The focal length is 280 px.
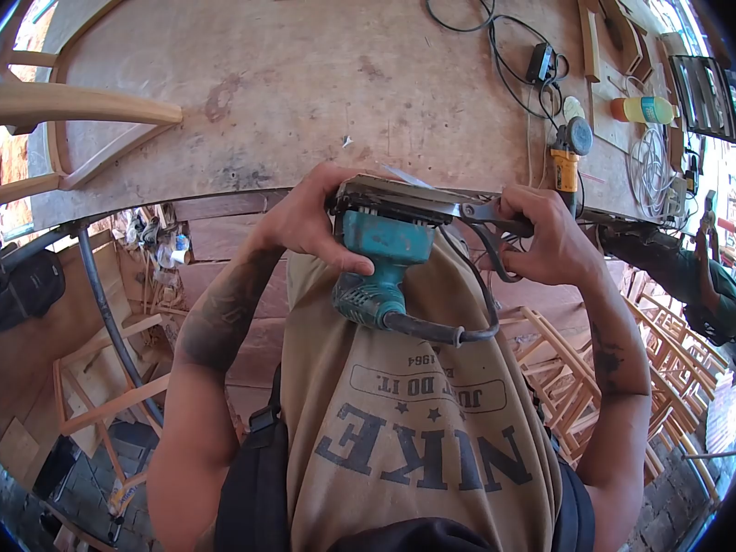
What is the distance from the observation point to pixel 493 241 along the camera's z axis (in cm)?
26.2

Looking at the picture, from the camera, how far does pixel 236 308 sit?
0.308 metres

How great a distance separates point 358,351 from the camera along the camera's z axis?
26.3 cm

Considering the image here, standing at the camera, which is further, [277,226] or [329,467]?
[277,226]

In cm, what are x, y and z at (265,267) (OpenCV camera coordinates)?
(-11.7, -0.9, 31.1)

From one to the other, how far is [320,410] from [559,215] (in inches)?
11.07

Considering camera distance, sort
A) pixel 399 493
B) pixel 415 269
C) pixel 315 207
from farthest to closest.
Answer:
1. pixel 415 269
2. pixel 315 207
3. pixel 399 493

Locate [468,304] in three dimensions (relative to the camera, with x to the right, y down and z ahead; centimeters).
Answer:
(10.6, 3.1, 28.6)

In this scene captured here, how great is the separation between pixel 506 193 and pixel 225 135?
51.7cm

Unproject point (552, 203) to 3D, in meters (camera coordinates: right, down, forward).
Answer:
(0.184, -0.071, 0.231)

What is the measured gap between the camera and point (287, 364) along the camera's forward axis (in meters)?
0.266

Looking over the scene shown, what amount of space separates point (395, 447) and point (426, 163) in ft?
1.694

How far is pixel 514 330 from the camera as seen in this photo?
1.680 metres

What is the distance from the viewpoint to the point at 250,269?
29.5 cm

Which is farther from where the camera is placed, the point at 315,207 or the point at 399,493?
the point at 315,207

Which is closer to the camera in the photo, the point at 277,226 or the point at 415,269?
the point at 277,226

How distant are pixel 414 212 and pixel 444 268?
0.105 metres

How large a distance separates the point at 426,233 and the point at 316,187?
0.110 m

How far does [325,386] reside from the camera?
22.3 cm

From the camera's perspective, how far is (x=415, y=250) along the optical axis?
0.837 feet

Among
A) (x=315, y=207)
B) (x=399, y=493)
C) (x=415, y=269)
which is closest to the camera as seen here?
(x=399, y=493)

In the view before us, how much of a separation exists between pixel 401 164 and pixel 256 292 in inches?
15.05

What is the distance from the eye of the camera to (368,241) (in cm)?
24.1
